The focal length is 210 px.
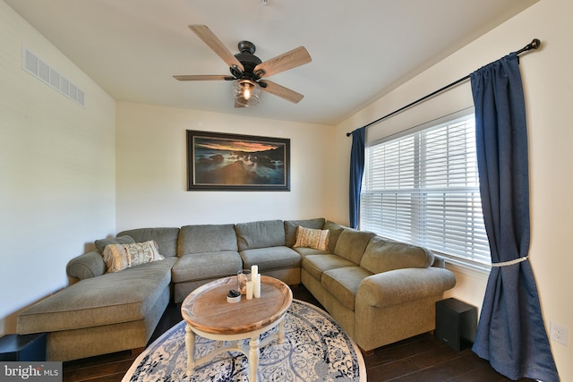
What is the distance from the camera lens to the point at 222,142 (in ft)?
10.9

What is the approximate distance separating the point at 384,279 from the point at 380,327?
385 mm

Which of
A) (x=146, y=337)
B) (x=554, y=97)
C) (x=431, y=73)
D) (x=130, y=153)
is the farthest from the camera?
(x=130, y=153)

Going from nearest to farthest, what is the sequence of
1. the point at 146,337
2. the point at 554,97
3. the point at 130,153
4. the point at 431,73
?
the point at 554,97
the point at 146,337
the point at 431,73
the point at 130,153

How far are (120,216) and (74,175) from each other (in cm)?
94

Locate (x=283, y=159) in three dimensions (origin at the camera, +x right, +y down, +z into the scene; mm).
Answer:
(-56, -565, 3699)

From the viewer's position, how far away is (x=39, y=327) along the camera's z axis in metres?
1.45

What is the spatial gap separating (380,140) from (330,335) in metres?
2.43

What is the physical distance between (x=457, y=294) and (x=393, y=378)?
3.40ft

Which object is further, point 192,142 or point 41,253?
point 192,142

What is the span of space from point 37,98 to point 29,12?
627 millimetres

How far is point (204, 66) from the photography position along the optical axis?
2.12 meters

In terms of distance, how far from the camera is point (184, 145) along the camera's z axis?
3.21 metres

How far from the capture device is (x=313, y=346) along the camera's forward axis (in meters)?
1.73

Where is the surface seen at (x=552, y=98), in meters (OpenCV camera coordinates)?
(1.77, -0.61, 1.36)

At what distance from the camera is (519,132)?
58.4 inches

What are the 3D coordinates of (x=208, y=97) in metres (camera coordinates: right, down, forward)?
(-1.08, -1.28, 2.83)

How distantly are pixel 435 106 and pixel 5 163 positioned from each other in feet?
12.2

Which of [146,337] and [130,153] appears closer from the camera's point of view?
[146,337]

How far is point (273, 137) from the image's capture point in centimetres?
365

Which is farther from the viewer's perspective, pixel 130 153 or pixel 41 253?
pixel 130 153

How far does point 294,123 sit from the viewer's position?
380 cm

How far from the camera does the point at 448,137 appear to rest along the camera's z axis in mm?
2027
